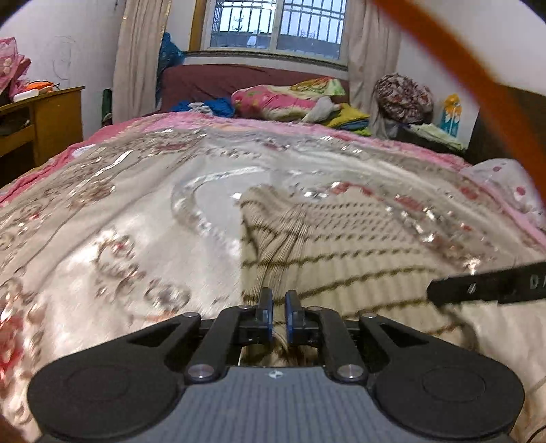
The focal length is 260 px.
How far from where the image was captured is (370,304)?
15.1cm

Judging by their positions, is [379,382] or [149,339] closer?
[379,382]

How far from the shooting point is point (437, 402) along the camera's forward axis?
0.04m

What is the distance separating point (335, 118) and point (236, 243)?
1664mm

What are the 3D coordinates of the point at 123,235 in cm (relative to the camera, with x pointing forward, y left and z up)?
(25.5, 17.4, 0.2)

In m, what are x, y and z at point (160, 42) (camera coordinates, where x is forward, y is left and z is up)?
(1.535, 0.986, 1.680)

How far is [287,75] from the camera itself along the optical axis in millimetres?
1774

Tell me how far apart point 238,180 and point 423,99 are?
188.7cm

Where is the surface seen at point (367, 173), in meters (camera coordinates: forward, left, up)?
(0.575, -0.221, 0.153)

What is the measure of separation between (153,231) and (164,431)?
0.26 m

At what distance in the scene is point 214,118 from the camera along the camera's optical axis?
1045 mm

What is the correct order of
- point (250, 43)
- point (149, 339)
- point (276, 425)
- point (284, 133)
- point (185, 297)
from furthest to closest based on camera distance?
1. point (250, 43)
2. point (284, 133)
3. point (185, 297)
4. point (149, 339)
5. point (276, 425)

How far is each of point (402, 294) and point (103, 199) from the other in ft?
1.34

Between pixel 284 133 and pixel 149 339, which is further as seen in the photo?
pixel 284 133

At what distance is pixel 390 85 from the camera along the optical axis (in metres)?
1.58

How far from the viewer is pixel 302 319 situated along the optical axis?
0.10 meters

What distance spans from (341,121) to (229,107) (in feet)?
2.62

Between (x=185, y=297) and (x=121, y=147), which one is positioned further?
(x=121, y=147)

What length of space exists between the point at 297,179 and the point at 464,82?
1908 millimetres

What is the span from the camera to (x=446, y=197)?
0.57m

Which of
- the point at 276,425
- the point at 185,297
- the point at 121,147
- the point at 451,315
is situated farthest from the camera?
the point at 121,147

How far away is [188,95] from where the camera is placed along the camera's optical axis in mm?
1803

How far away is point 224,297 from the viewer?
202 mm
